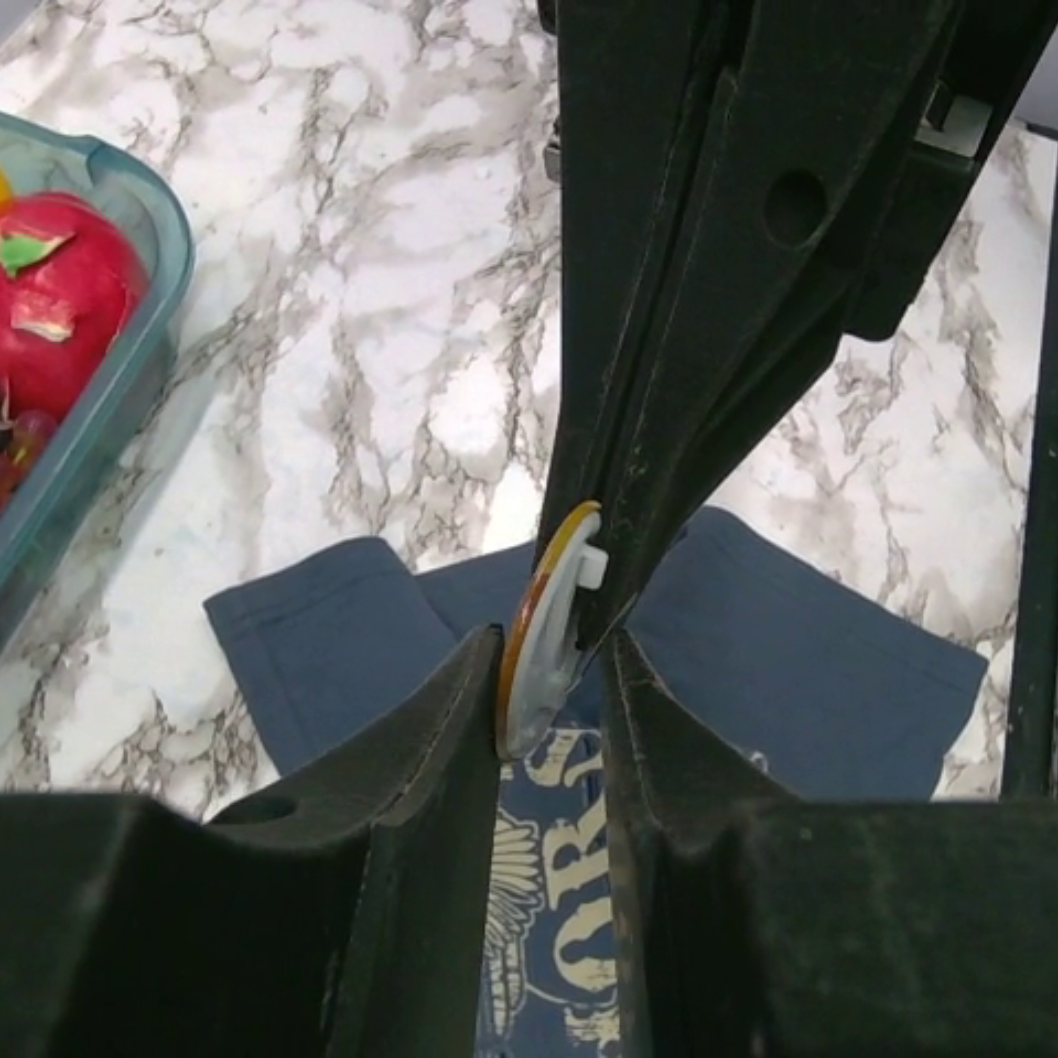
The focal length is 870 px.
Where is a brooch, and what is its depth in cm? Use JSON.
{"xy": [538, 651], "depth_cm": 13.1}
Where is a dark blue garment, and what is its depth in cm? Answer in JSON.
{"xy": [803, 662], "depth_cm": 45.5}
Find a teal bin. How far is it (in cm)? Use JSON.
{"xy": [139, 329], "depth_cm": 39.1}
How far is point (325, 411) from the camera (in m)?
0.481
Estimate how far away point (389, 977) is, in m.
0.060
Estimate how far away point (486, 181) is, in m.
0.561
